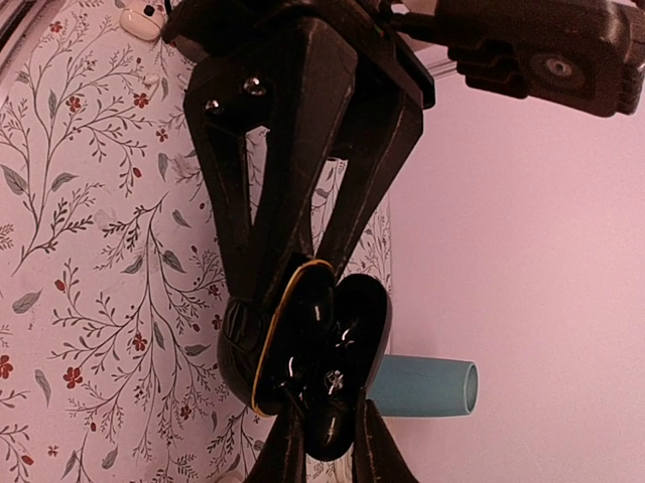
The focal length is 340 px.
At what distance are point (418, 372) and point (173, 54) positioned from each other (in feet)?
1.63

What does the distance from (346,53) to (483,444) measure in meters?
0.67

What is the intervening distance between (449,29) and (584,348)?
2.026 ft

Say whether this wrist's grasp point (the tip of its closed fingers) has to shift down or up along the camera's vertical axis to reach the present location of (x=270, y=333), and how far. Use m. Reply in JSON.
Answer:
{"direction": "up", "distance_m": 0.026}

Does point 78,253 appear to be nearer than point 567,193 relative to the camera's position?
Yes

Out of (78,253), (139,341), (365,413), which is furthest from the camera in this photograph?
(139,341)

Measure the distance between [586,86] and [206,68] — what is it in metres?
0.12

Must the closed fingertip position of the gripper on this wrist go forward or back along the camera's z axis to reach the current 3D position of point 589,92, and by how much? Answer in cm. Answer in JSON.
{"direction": "back", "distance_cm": 3.2}

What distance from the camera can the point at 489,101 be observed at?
678 millimetres

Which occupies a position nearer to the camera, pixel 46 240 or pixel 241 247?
pixel 241 247

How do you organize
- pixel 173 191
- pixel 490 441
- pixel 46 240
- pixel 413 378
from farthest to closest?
pixel 490 441 → pixel 413 378 → pixel 173 191 → pixel 46 240

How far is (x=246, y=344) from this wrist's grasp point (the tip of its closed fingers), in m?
0.03

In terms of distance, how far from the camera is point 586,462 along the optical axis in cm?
38.5

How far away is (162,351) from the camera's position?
0.30m

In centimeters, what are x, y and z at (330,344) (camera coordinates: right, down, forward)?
(0.2, 3.2, 10.2)

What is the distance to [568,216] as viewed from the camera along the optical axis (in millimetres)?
527

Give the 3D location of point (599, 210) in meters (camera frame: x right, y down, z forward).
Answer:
(0.508, -0.053, 0.492)

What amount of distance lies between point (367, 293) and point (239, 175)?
57mm

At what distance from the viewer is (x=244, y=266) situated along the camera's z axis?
0.320 ft

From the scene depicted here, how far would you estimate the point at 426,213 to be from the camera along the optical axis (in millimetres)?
712

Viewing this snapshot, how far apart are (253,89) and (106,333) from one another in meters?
0.27

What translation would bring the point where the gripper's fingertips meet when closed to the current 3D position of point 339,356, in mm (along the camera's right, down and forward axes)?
(3, -16, 8)

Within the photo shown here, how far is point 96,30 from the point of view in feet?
0.85

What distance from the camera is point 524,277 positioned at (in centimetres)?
55.7

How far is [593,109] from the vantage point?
0.216 feet

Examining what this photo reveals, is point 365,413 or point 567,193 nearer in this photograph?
point 365,413

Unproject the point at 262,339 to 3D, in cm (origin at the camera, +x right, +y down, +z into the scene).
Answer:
(-1.8, 2.9, 9.5)
